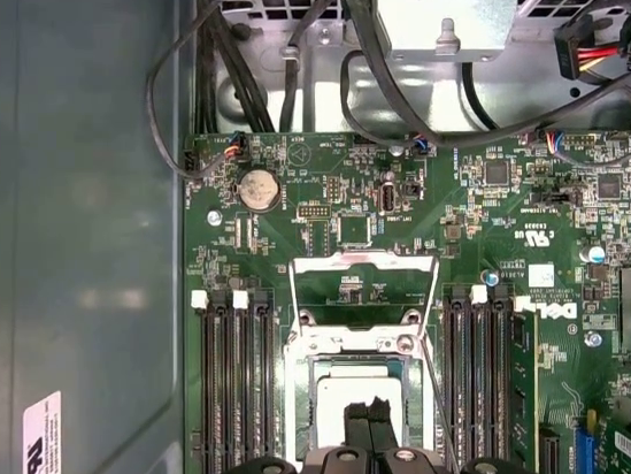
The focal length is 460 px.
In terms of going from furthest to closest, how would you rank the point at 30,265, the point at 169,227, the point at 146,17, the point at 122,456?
the point at 169,227 → the point at 146,17 → the point at 122,456 → the point at 30,265

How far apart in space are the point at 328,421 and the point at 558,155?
0.562 feet

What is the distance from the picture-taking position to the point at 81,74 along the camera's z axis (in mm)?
149

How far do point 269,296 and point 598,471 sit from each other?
179 mm

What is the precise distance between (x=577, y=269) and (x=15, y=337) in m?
0.239

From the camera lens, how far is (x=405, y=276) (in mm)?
233

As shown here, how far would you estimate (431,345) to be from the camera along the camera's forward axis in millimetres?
231

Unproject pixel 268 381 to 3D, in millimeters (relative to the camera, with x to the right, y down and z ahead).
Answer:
(-24, 74, 234)

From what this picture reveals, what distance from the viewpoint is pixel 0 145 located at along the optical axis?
11.1 cm

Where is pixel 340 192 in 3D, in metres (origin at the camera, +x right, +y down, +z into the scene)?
(0.013, -0.023, 0.235)

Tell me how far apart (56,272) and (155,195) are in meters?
0.079

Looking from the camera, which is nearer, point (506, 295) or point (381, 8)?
point (381, 8)

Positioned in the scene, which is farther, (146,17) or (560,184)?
(560,184)

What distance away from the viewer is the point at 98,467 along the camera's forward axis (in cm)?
15.9

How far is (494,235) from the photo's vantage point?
9.10 inches

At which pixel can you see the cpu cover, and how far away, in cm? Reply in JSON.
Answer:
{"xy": [363, 259], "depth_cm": 23.2}

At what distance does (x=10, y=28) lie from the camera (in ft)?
0.374

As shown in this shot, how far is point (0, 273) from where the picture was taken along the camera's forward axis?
11.3cm
